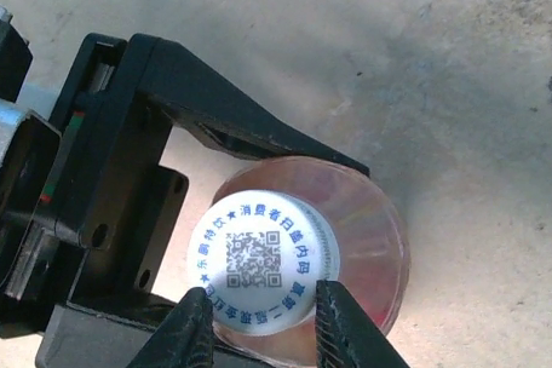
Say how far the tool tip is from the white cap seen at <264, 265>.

0.3 in.

